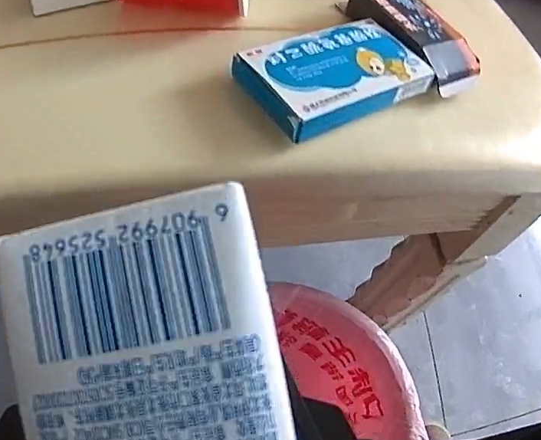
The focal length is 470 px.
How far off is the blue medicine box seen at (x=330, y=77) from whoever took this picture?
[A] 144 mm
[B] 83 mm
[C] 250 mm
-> C
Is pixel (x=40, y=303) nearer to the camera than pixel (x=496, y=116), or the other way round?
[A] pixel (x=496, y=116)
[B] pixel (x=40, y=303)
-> B
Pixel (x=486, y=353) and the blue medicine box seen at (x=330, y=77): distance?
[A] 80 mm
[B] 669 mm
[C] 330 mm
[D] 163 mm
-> B
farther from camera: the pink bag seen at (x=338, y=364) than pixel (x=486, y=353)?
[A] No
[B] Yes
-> A
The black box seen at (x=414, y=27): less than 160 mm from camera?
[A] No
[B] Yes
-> A
